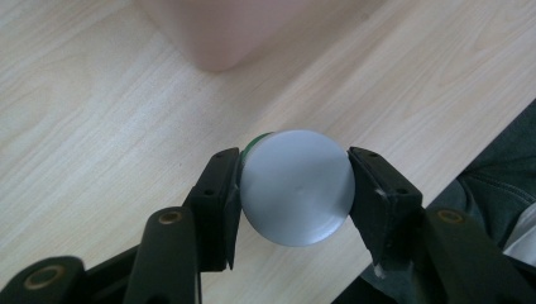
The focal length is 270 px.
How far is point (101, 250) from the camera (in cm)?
18.6
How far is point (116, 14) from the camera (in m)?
0.17
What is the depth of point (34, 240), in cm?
17.8
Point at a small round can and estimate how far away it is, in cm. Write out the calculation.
Location: (295, 186)
Opposite edges: (239, 188), (354, 188)
Span in pixels = 354 - 239 = 115 px
True span: about 3.6 cm
Distance from the camera = focal length * true span / span in pixels = 270 * 3.6 / 115 = 8.5 cm
